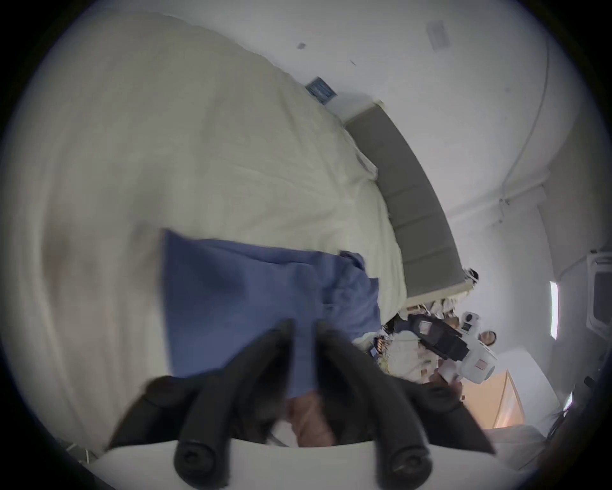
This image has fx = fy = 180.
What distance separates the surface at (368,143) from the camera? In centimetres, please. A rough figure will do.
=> 91 cm.
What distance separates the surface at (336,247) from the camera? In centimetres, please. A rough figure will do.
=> 41 cm.
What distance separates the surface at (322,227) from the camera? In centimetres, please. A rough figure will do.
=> 38 cm.
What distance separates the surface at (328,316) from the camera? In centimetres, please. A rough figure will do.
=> 27 cm.
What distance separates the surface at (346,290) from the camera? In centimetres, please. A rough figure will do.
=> 32 cm.
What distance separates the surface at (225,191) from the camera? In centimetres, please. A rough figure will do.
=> 22 cm.
